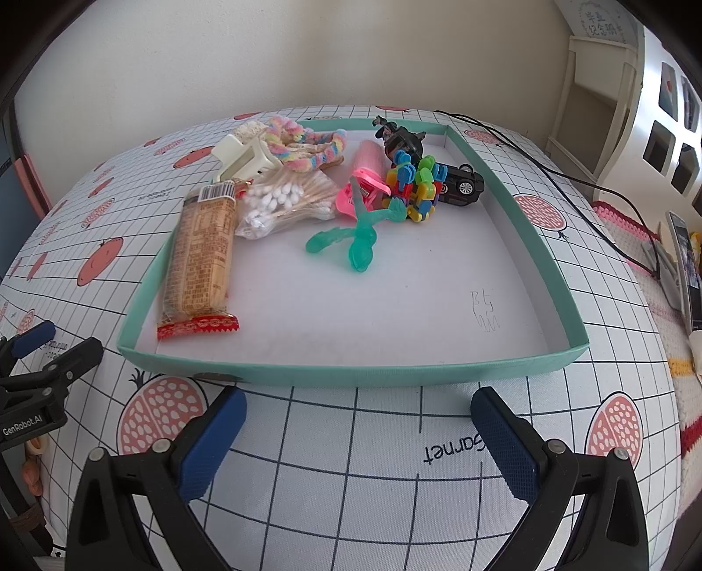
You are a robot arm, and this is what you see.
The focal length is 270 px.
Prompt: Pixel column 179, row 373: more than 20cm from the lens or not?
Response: No.

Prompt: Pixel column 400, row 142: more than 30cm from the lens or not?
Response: No.

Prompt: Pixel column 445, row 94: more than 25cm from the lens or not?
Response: Yes.

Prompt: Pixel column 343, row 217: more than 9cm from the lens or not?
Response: Yes.

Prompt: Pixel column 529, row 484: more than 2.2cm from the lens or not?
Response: Yes.

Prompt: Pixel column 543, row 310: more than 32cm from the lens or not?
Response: No.

